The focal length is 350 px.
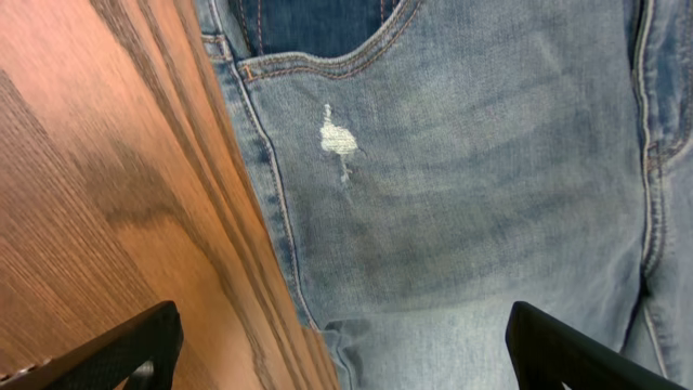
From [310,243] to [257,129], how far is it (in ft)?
0.24

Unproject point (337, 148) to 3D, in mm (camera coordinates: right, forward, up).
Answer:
(-6, 193, 26)

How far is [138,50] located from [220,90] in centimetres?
4.2

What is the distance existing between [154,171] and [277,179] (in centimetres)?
6.6

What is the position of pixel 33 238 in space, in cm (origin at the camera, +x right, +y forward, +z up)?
(-17.8, 19.6, -2.4)

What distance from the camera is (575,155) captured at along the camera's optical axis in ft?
0.68

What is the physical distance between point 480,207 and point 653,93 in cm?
11.6

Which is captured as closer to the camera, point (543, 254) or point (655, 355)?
point (543, 254)

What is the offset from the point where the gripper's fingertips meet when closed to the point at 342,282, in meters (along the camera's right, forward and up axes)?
(-0.002, 0.127, -0.021)

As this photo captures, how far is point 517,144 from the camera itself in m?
0.20

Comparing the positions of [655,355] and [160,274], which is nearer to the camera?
[160,274]

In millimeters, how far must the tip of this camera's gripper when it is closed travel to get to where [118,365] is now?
52

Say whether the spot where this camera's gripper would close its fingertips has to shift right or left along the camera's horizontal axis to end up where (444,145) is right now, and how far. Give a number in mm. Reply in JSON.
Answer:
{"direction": "right", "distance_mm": 55}

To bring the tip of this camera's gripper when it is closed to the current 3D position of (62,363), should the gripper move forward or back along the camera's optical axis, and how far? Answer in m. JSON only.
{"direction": "back", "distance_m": 0.034}

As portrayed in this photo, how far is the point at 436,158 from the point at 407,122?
0.03m

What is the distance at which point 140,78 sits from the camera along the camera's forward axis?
17.3 centimetres

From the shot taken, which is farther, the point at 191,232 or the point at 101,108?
the point at 191,232

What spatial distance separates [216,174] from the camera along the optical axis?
192 millimetres

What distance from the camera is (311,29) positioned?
170mm

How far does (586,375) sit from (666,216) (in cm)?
23.2

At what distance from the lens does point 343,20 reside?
170mm

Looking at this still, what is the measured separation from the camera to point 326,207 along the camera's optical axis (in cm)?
20.4

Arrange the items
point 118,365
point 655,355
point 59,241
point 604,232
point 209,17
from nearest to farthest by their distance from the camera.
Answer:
1. point 118,365
2. point 209,17
3. point 59,241
4. point 604,232
5. point 655,355

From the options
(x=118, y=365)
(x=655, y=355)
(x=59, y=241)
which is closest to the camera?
(x=118, y=365)

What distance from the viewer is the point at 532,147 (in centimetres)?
20.4

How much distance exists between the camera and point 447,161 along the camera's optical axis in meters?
0.20

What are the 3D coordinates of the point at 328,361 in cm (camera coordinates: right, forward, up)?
(-1.3, 24.4, -11.5)
